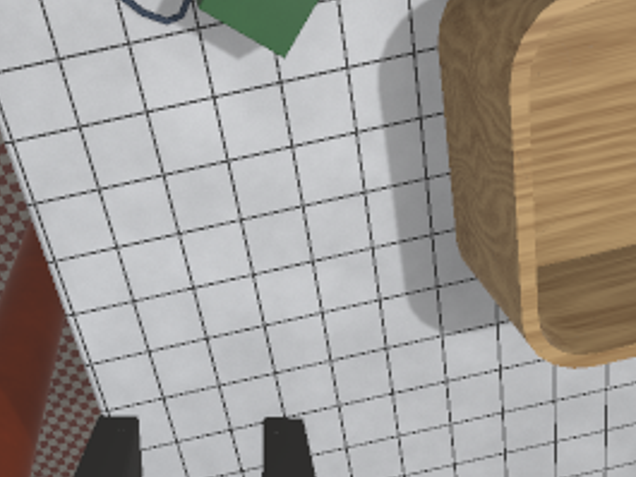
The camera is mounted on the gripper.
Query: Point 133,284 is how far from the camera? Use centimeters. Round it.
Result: Around 41 centimeters.
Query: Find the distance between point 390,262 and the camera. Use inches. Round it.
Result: Around 17 inches.
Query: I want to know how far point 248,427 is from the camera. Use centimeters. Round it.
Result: Around 47 centimeters.
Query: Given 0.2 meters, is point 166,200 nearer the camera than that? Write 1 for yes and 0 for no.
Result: 0
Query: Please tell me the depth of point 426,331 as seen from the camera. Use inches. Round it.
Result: Around 18 inches.
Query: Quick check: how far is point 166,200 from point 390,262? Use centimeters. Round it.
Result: Around 13 centimeters.
